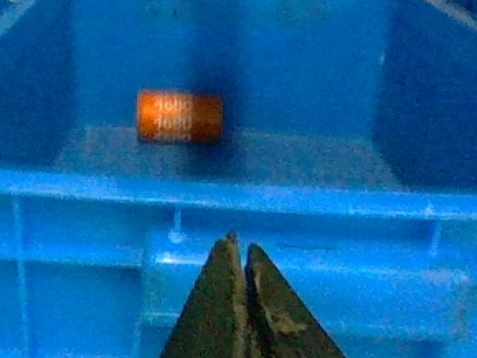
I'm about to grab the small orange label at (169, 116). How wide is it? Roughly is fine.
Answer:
About 4 centimetres, judging by the image.
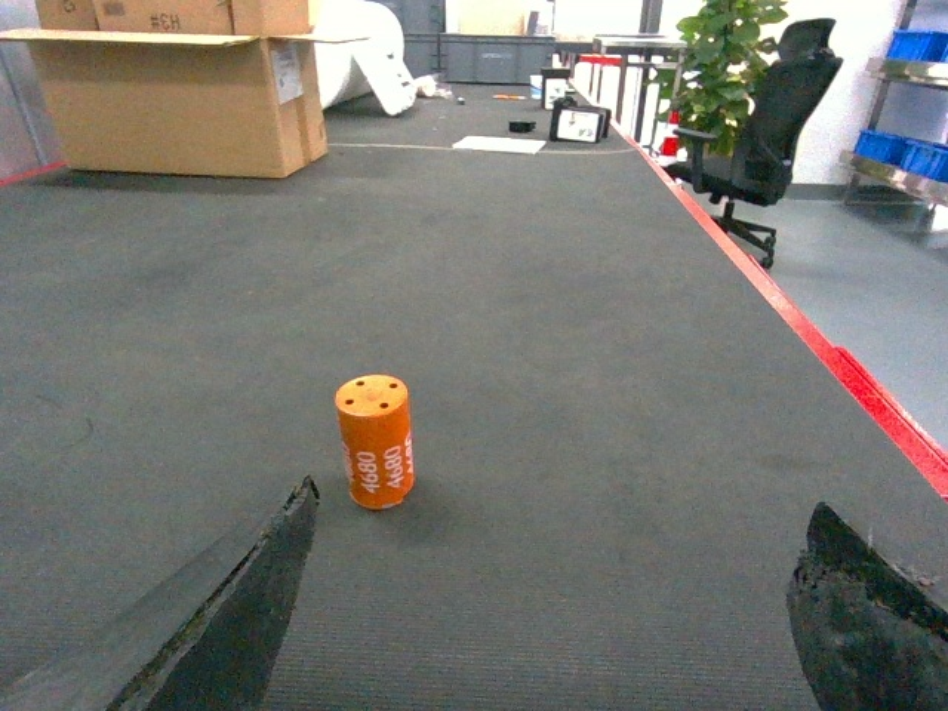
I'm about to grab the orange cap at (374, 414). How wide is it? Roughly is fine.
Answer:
About 4 centimetres, judging by the image.
